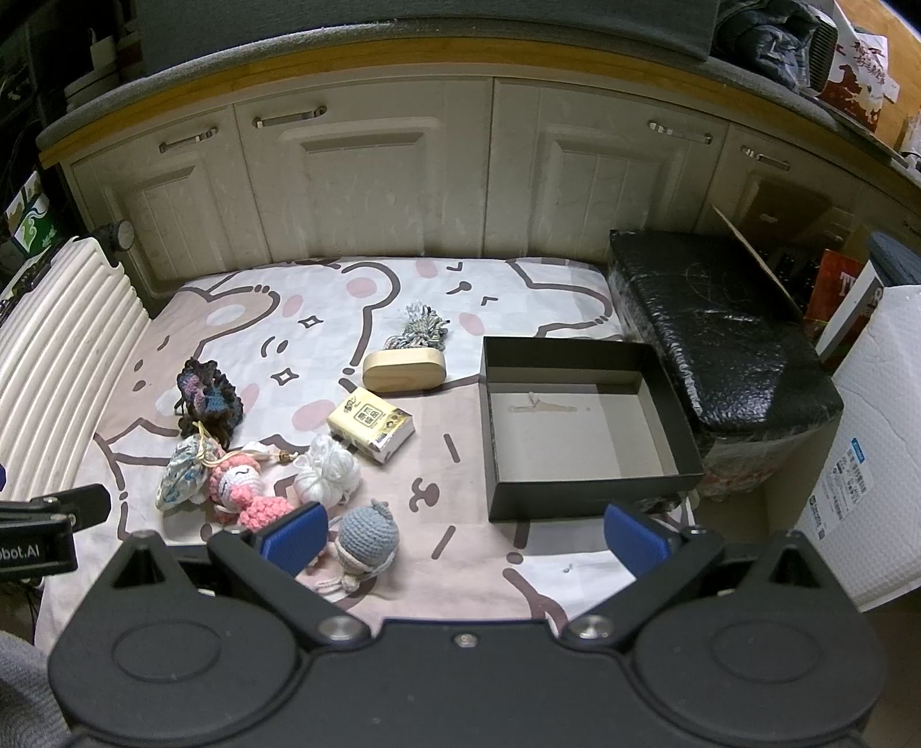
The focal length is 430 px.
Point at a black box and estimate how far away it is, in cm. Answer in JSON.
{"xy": [583, 422], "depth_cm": 46.0}
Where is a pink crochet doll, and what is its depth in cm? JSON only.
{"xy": [235, 484], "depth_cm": 33.6}
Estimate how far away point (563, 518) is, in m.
0.381
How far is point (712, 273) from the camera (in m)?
0.520
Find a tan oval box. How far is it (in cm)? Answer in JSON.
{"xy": [401, 370], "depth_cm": 45.6}
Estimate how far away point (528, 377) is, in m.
0.486
